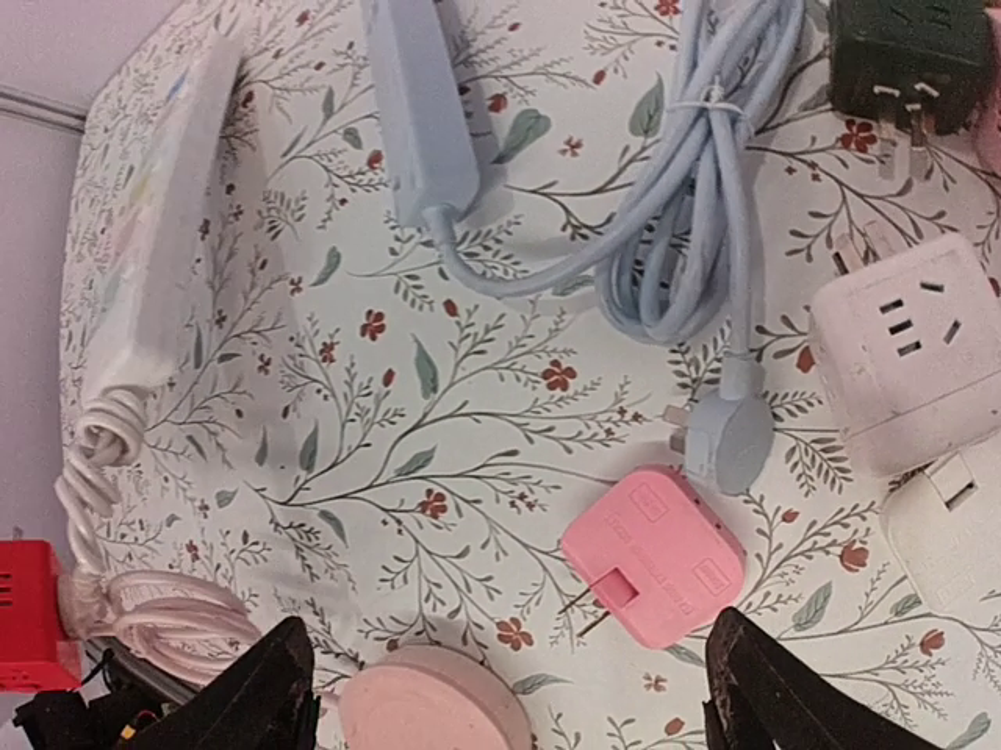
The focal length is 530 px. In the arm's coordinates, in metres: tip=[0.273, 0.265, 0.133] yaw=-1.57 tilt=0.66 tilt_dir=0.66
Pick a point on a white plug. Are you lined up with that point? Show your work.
White plug: pixel (904, 327)
Going straight down, the gripper lands at: (631, 528)
Offset right in the picture ≈ 0.091 m
Offset up in the picture ≈ 0.064 m
Picture right, in the arm's axes = (cos(yaw), sin(yaw)) = (cos(-1.57), sin(-1.57)) = (0.001, -1.000)
Picture up, in the arm's axes = (-sin(yaw), cos(yaw)) = (1.000, 0.001)
Move = offset right · picture right + offset up · picture up = 0.091 · (0.001, -1.000) + 0.064 · (1.000, 0.001) = (0.064, -0.091) m
New position = tip + move = (0.273, 0.265) + (0.064, -0.091) = (0.337, 0.174) m
Distance to move = √(0.064² + (-0.091)²) = 0.111 m
Lined up (within 0.02 m)? 0.111 ≥ 0.02, so no
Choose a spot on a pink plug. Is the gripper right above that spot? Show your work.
Pink plug: pixel (662, 563)
Going straight down, the gripper lands at: (631, 528)
Offset right in the picture ≈ 0.012 m
Offset up in the picture ≈ -0.014 m
Picture right, in the arm's axes = (cos(yaw), sin(yaw)) = (cos(-1.57), sin(-1.57)) = (0.001, -1.000)
Picture up, in the arm's axes = (-sin(yaw), cos(yaw)) = (1.000, 0.001)
Move = offset right · picture right + offset up · picture up = 0.012 · (0.001, -1.000) + (-0.014) · (1.000, 0.001) = (-0.014, -0.012) m
New position = tip + move = (0.273, 0.265) + (-0.014, -0.012) = (0.259, 0.253) m
Distance to move = √((-0.014)² + (-0.012)²) = 0.018 m
Lined up (within 0.02 m)? 0.018 < 0.02, so yes
